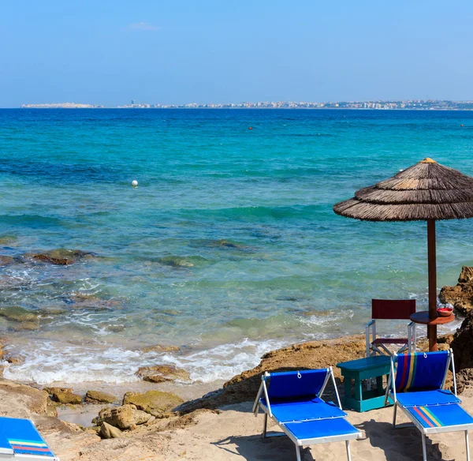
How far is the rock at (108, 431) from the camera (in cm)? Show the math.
Opposite edges: (98, 431), (121, 431)
Physical size ≈ 23.1 cm
Apparent size = 121 − 98 = 23 px
Focal length ≈ 640 px
Distance = focal length × physical size / apparent size = 640 × 23.1 / 23 = 642.8 cm
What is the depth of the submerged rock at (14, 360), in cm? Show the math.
Opposite edges: (4, 359), (24, 357)
Physical size ≈ 29.5 cm
Apparent size = √((24 − 4)² + (359 − 357)²) = 20 px
Distance = focal length × physical size / apparent size = 640 × 29.5 / 20 = 944.0 cm
